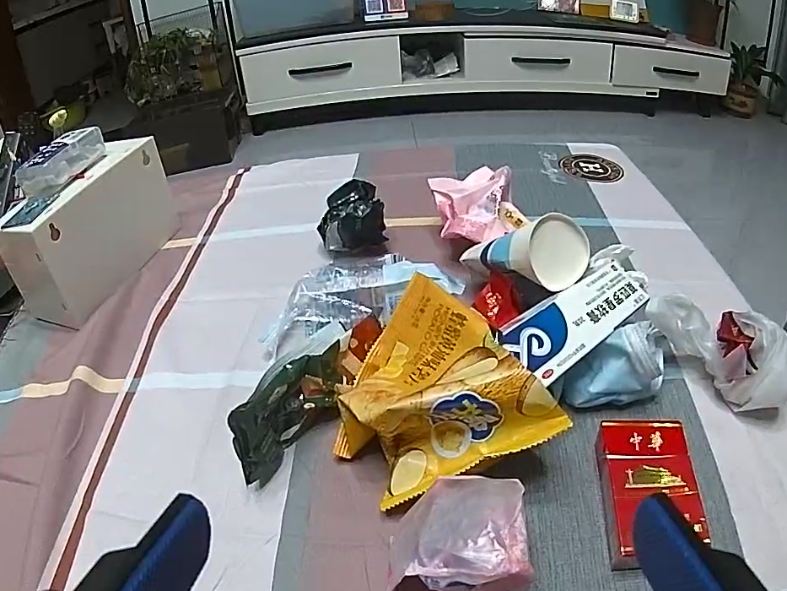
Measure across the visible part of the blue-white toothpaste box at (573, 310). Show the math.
Real size ~ 4.3 cm
Opposite edges: (558, 293), (601, 342)
Size in the image = sqrt((601 - 558)**2 + (342 - 293)**2) = 65 px
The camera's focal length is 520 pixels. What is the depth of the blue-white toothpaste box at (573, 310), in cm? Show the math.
Distance from the camera = focal length * real size / size in the image = 520 * 4.3 / 65 = 34.4 cm
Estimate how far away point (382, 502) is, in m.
0.29
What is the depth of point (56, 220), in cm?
36.8
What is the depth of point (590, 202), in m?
0.54
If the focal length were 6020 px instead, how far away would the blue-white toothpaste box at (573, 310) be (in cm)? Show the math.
Distance from the camera = focal length * real size / size in the image = 6020 * 4.3 / 65 = 398.2 cm
